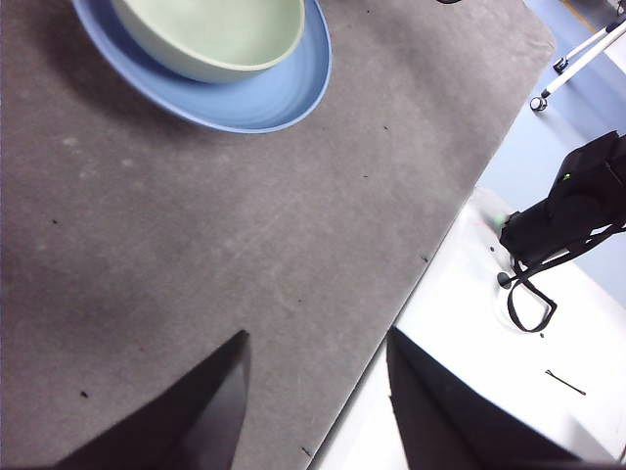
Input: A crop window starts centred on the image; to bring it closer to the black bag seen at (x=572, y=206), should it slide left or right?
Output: Right.
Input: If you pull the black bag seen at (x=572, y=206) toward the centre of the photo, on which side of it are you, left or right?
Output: Left.
